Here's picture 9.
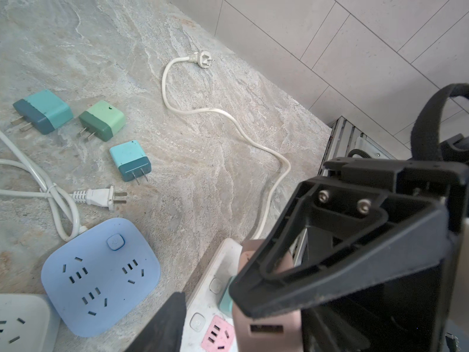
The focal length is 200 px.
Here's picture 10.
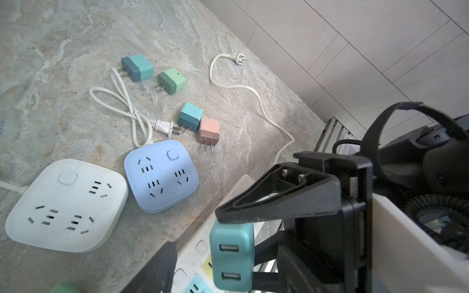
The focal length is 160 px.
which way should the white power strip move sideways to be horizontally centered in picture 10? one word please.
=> right
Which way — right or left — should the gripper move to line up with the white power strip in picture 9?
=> left
